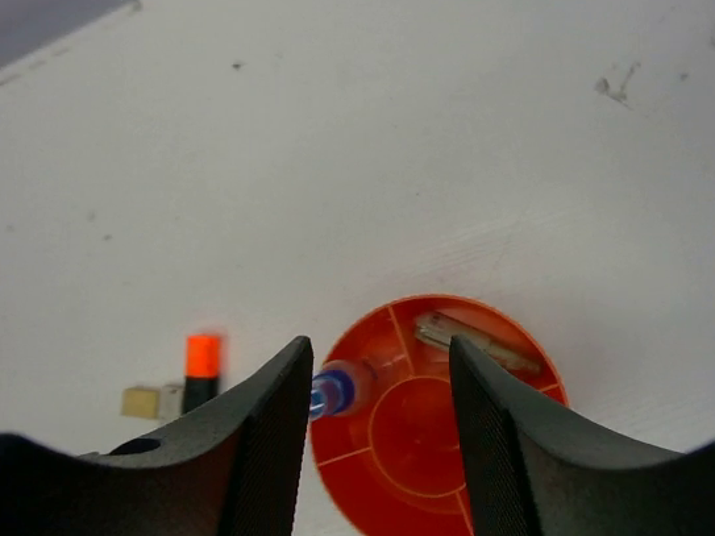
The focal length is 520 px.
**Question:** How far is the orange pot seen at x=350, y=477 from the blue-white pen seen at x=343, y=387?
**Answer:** ~8.2 centimeters

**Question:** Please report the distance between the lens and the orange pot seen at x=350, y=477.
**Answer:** ~31.2 centimeters

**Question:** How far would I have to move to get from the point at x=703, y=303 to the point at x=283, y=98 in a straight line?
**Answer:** ~35.8 centimeters

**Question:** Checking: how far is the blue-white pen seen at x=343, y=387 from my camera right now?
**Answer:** ~26.4 centimeters

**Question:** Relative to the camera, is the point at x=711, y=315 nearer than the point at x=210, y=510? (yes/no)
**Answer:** no

